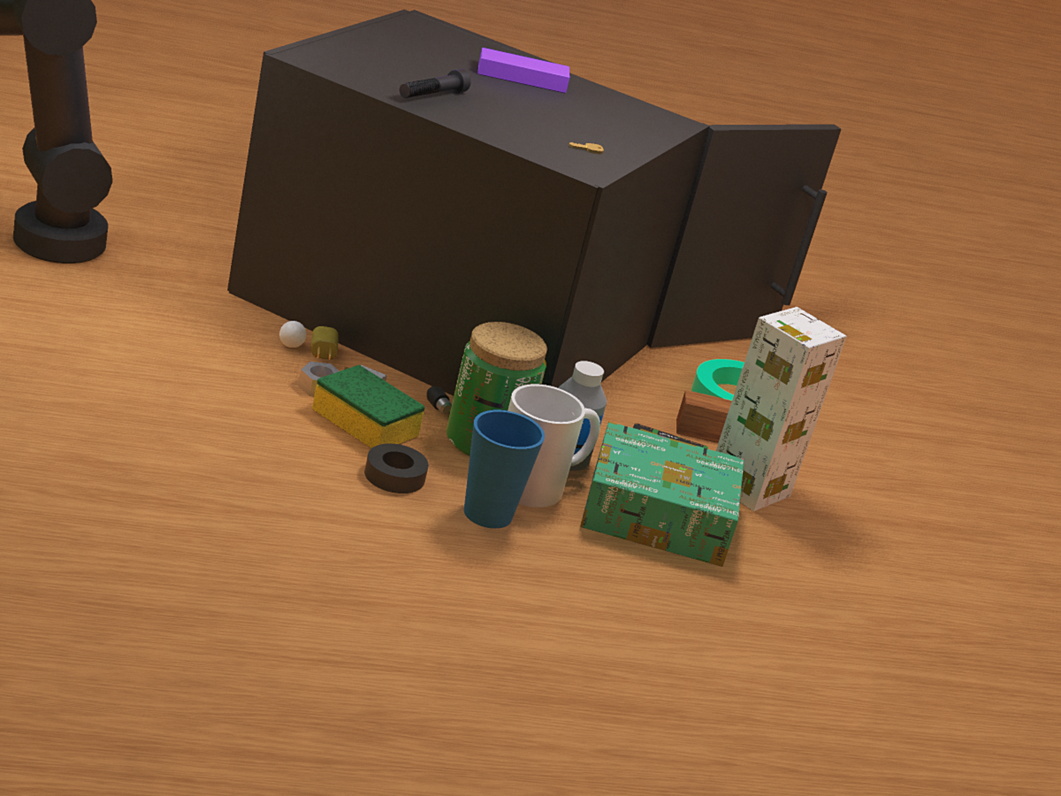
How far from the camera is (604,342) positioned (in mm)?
1903

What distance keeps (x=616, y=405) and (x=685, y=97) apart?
46.77 inches

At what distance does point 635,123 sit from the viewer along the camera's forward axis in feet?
6.169

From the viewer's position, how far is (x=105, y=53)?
2520 mm

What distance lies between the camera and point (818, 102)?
311.8cm

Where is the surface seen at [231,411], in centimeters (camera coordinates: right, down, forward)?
(-30.4, 1.4, 172.0)

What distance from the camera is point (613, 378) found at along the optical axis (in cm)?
197.1

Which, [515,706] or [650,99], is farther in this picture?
[650,99]

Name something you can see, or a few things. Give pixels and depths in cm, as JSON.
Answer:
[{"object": "cup", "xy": [499, 465], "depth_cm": 159.6}, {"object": "sponge", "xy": [368, 407], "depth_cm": 171.3}]

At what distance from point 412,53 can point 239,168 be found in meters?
0.434

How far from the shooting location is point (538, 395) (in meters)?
1.709

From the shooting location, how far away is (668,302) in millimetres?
2033

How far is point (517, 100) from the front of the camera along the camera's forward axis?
6.100 ft

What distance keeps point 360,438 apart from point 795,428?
1.471 ft

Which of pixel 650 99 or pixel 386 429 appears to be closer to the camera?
pixel 386 429

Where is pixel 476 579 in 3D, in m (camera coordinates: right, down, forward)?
(-0.050, 0.168, 1.560)

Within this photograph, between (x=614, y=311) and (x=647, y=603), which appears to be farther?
(x=614, y=311)

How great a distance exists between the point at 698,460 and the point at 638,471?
0.081m
